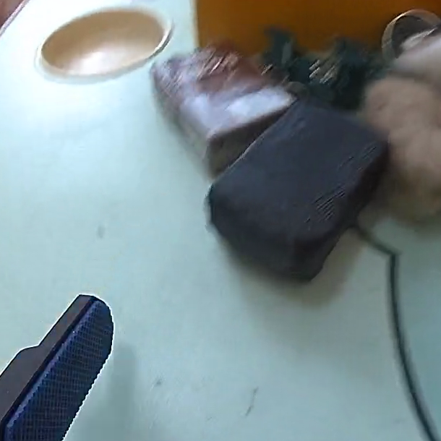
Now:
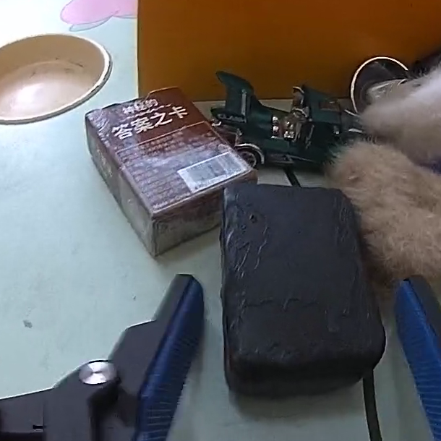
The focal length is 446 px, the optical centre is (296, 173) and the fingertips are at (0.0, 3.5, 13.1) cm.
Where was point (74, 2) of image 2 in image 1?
out of view
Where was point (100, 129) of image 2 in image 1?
[163, 77]
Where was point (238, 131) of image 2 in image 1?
[284, 76]
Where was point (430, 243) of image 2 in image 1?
out of view
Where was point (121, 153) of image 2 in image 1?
[182, 93]
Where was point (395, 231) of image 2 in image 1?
[411, 148]
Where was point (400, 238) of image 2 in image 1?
[415, 154]
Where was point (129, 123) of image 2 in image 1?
[188, 70]
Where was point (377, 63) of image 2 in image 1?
[408, 17]
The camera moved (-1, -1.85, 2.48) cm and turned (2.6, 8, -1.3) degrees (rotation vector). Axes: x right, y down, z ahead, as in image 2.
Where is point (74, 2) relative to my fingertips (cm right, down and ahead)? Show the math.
Match in image 1: out of view, so can't triangulate
Estimated depth: about 24.8 cm
Right of the camera: about -14.4 cm
Down from the camera: about -11.1 cm
Offset = (right, down, depth) - fingertips = (-14.4, -11.1, 24.8) - (0.0, 3.5, 13.1) = (-14.4, -14.6, 11.7) cm
Would the fingertips close on that exact spot? no
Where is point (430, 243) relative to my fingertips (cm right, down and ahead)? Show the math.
Match in image 1: out of view, so can't triangulate
Estimated depth: about 12.6 cm
Right of the camera: about 3.9 cm
Down from the camera: about 2.1 cm
Offset = (right, down, depth) - fingertips = (3.9, 2.1, 12.6) - (0.0, 3.5, 13.1) = (3.9, -1.4, -0.5) cm
Would the fingertips close on that exact spot? maybe
